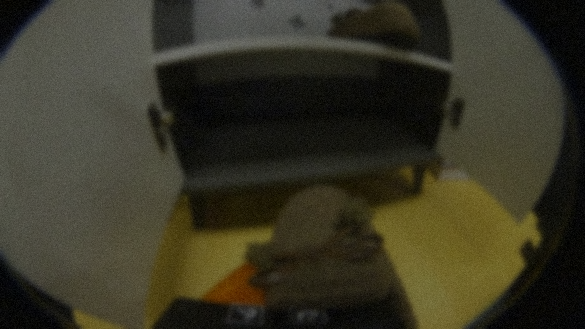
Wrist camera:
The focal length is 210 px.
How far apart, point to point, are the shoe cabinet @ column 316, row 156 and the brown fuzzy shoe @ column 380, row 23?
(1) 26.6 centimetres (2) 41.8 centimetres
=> (1) 26.6 centimetres
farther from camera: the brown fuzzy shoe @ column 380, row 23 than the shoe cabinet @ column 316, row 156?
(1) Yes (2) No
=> (2) No
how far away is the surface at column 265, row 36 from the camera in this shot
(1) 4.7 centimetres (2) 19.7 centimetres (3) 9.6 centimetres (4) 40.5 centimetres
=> (4) 40.5 centimetres
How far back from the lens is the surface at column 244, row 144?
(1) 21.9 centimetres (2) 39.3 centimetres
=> (2) 39.3 centimetres
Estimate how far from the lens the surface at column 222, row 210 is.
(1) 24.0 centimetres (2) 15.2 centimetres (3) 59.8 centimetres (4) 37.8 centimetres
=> (4) 37.8 centimetres
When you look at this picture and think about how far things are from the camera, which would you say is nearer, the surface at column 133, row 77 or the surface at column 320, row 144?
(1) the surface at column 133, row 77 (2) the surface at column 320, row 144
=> (1) the surface at column 133, row 77
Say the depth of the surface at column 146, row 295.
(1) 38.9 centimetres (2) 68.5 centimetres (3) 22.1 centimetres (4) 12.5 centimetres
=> (4) 12.5 centimetres
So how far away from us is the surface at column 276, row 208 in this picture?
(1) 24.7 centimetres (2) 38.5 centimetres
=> (2) 38.5 centimetres
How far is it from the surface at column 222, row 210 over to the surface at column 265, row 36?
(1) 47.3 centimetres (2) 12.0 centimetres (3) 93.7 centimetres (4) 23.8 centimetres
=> (1) 47.3 centimetres
